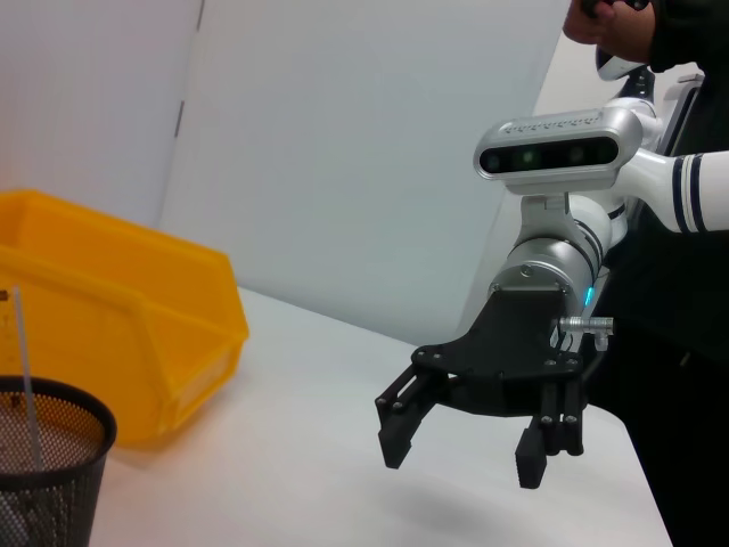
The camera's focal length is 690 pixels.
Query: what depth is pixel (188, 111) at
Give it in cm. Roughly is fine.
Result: about 86 cm
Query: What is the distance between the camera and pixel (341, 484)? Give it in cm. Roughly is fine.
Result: about 51 cm
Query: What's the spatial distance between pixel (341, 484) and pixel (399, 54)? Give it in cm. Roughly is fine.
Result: about 51 cm
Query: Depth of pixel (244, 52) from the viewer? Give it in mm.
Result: about 834 mm
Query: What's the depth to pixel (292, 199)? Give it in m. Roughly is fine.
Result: about 0.87 m
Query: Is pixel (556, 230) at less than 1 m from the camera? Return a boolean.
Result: true
